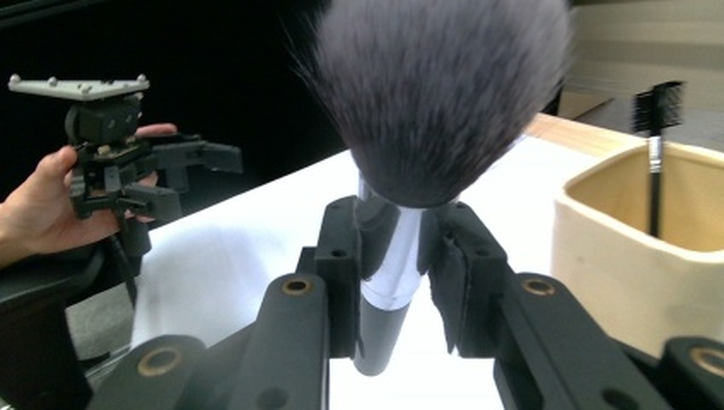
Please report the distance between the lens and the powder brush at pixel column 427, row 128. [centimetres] Looks like 6.4 centimetres.
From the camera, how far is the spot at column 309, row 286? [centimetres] Approximately 6.9 centimetres.
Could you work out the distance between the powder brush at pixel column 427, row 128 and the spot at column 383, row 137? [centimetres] Around 0.8 centimetres, point to point.
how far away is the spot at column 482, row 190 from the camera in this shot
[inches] That's 15.9 inches.
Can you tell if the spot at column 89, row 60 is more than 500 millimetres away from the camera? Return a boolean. true
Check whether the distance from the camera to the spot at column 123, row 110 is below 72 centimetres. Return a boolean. true
